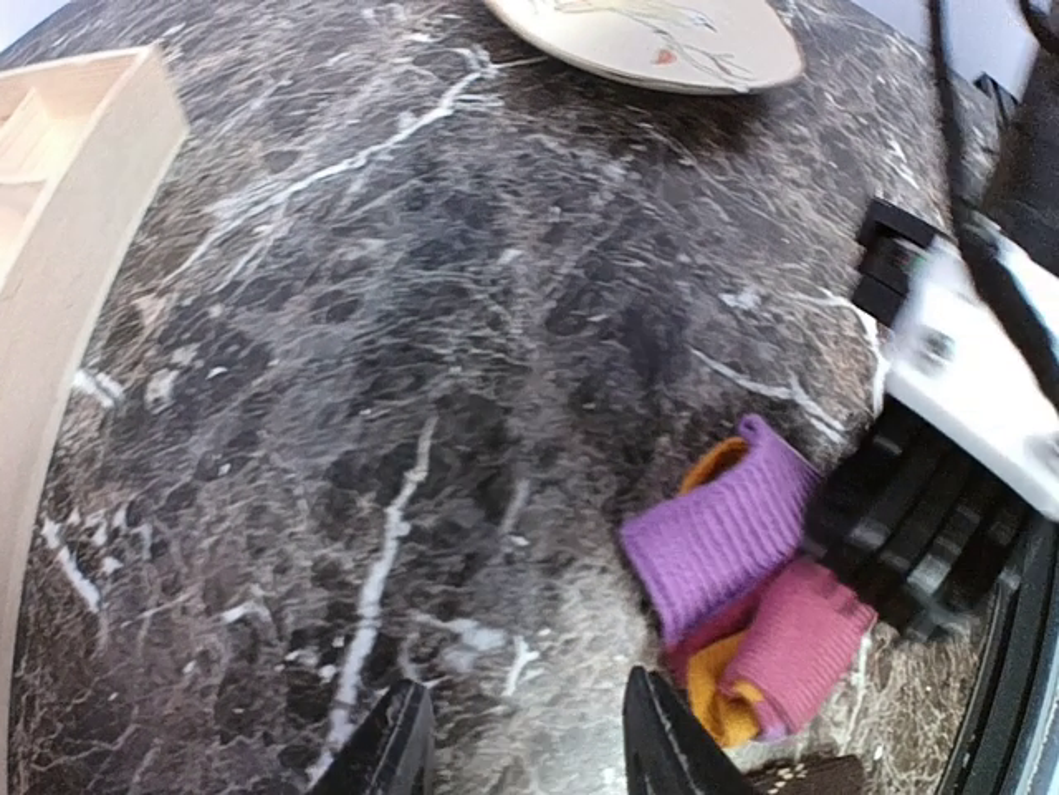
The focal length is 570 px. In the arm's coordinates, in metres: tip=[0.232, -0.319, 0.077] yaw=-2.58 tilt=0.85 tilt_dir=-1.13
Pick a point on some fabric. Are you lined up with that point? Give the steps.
Fabric: at (704, 547)
Where the gripper would land if it went straight down: (495, 676)
Error right in the picture ≈ 0.058 m
Error up in the picture ≈ 0.034 m
Picture right, in the arm's axes = (cos(yaw), sin(yaw)) = (cos(-2.58), sin(-2.58)) = (-0.846, -0.533)
Picture up, in the arm's axes = (-sin(yaw), cos(yaw)) = (0.533, -0.846)
Move = error right · picture right + error up · picture up = 0.058 · (-0.846, -0.533) + 0.034 · (0.533, -0.846) = (-0.031, -0.060) m
New position = tip + move = (0.232, -0.319) + (-0.031, -0.060) = (0.201, -0.379) m
Length of the move = √((-0.031)² + (-0.060)²) = 0.068 m
Lined up (within 0.02 m)? 0.068 ≥ 0.02, so no
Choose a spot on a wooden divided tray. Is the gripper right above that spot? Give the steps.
Wooden divided tray: at (93, 125)
Where the gripper would land if it went straight down: (495, 676)
Error right in the picture ≈ -0.154 m
Error up in the picture ≈ 0.166 m
Picture right, in the arm's axes = (cos(yaw), sin(yaw)) = (cos(-2.58), sin(-2.58)) = (-0.846, -0.533)
Picture up, in the arm's axes = (-sin(yaw), cos(yaw)) = (0.533, -0.846)
Move = error right · picture right + error up · picture up = -0.154 · (-0.846, -0.533) + 0.166 · (0.533, -0.846) = (0.219, -0.058) m
New position = tip + move = (0.232, -0.319) + (0.219, -0.058) = (0.451, -0.377) m
Length of the move = √(0.219² + (-0.058)²) = 0.227 m
Lined up (within 0.02 m)? 0.227 ≥ 0.02, so no
